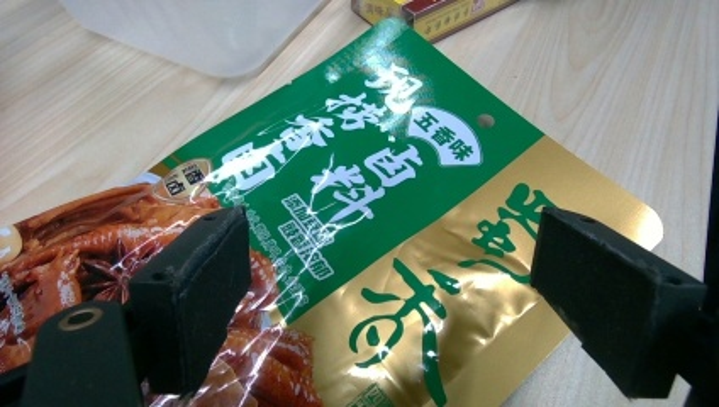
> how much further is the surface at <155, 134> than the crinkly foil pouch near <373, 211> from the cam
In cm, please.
3.5
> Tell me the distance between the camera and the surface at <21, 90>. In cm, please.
19.8
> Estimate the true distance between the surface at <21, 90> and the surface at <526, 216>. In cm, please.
26.3
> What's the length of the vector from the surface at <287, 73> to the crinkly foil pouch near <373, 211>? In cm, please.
10.4
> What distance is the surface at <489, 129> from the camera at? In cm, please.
16.5
